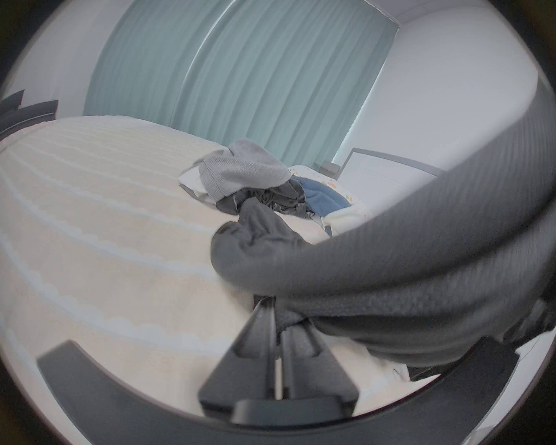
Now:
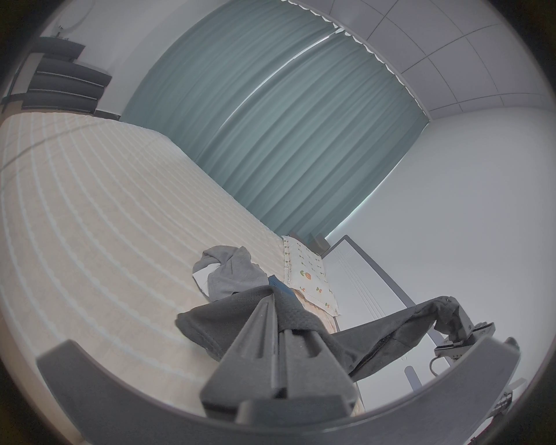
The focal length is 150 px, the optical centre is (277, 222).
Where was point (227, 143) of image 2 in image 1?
[194, 98]
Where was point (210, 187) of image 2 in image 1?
[189, 136]
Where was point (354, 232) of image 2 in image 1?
[361, 141]
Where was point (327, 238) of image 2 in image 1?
[333, 161]
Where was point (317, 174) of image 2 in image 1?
[301, 96]
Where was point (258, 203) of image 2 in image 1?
hidden
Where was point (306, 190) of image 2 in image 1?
[295, 116]
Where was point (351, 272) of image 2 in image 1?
[374, 177]
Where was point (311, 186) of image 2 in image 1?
[299, 110]
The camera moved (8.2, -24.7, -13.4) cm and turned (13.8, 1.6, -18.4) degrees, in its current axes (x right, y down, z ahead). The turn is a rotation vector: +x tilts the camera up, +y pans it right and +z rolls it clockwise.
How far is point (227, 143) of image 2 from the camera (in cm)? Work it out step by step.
Same point in image 1: (194, 98)
Lens distortion: too large to triangulate
Depth by eye ≈ 143.9 cm
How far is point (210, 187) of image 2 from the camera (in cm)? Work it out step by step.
Same point in image 1: (189, 136)
Lens distortion: too large to triangulate
Depth by eye ≈ 106.9 cm
